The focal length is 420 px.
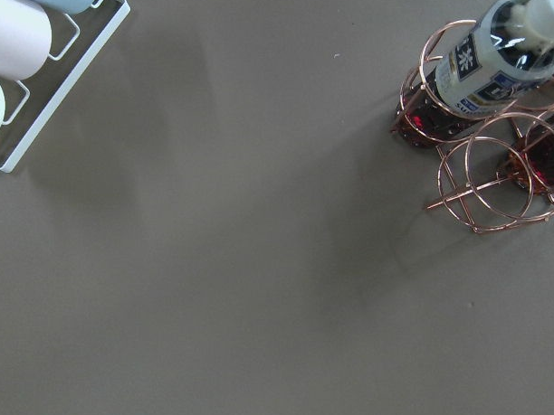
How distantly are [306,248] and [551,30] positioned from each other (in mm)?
264

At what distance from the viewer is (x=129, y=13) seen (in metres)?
0.464

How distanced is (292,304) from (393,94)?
244 mm

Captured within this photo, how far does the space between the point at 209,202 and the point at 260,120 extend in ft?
0.331

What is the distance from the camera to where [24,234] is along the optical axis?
42.3cm

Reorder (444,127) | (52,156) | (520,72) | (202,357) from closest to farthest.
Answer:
(520,72) < (444,127) < (202,357) < (52,156)

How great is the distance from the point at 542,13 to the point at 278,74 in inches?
10.31

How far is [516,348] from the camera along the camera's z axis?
40.5cm

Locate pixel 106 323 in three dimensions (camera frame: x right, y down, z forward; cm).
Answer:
(-16.6, 11.3, 40.9)

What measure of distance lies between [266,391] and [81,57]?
1.294 ft

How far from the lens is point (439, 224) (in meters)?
0.426

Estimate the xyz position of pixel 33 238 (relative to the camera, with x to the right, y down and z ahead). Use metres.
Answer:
(-0.244, 0.031, 0.423)

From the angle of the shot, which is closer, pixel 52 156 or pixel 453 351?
pixel 453 351

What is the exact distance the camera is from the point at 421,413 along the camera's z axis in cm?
39.5

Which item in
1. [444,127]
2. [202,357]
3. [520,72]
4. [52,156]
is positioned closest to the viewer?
[520,72]

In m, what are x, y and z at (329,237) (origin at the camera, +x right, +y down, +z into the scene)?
(0.052, 0.030, 0.423)

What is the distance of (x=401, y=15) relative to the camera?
465mm

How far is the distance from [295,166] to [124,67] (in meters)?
0.213

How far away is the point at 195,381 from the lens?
0.400 metres

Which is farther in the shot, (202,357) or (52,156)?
(52,156)

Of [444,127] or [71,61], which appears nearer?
[444,127]

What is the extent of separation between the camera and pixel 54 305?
0.412 metres

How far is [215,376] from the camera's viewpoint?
40.1 centimetres
